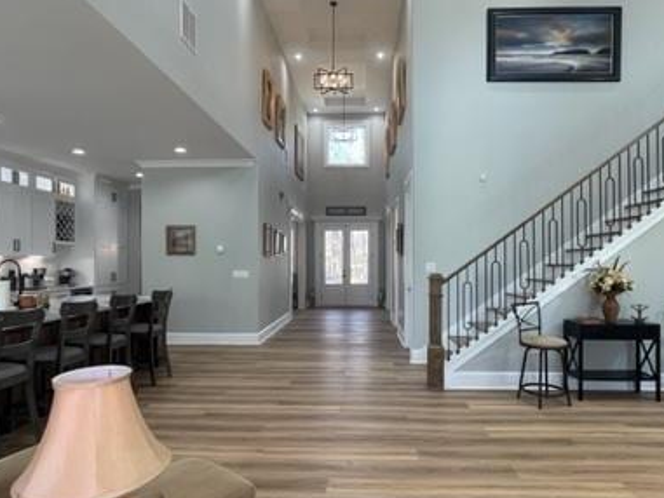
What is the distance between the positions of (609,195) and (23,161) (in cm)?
872

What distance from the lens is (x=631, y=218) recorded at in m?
6.12

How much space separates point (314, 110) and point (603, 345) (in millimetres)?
10563

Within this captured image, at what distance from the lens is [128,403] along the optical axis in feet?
3.78

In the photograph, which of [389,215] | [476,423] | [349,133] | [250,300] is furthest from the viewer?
[349,133]

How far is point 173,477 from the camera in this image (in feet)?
7.43

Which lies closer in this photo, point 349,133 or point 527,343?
point 527,343

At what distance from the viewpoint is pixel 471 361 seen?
18.2 ft

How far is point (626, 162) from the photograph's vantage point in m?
6.58

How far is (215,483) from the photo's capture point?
2.25 m

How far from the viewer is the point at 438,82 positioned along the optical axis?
6801 millimetres

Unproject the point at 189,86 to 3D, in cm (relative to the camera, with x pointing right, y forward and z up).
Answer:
(-137, 509, 157)

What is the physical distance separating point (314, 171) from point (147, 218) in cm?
665

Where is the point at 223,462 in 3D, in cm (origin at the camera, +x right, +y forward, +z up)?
(-75, 358, -149)

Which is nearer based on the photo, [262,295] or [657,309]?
[657,309]

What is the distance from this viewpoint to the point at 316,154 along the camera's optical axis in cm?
1446

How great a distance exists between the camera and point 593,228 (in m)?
6.58

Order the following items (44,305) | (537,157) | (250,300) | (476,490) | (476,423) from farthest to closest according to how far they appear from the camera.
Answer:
(250,300), (537,157), (44,305), (476,423), (476,490)

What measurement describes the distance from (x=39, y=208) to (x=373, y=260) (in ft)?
26.6

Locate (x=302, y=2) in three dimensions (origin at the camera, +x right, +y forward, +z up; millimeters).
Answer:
(-473, 8782, 4117)

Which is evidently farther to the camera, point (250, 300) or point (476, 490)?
point (250, 300)

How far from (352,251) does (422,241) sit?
24.4 feet

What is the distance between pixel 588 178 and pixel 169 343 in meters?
6.56
